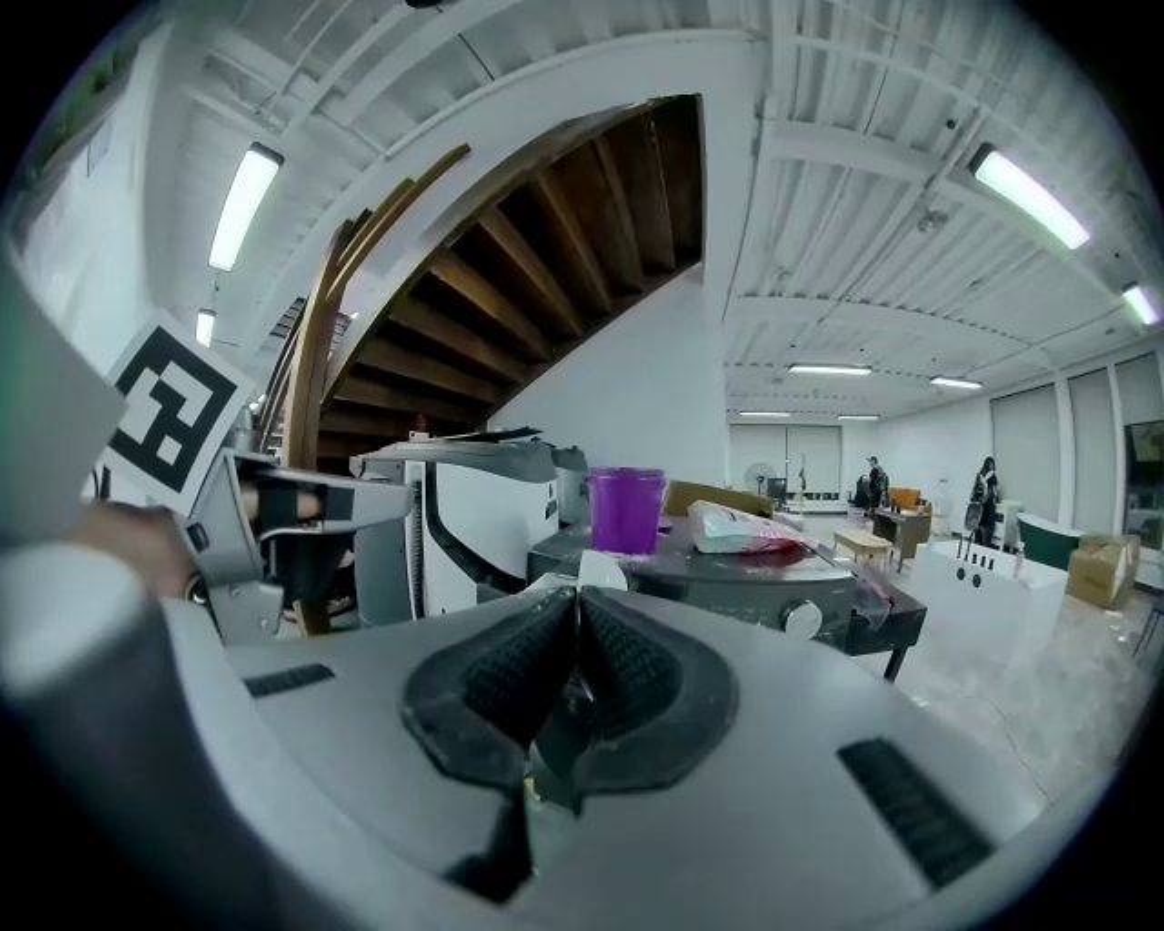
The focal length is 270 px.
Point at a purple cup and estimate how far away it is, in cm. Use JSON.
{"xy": [628, 508], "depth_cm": 51.7}
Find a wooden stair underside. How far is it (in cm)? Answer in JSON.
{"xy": [546, 273], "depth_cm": 133.7}
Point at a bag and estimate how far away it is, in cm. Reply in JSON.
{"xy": [746, 530], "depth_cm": 49.3}
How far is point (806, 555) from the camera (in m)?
0.441
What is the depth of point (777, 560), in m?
0.434
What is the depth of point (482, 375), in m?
1.878
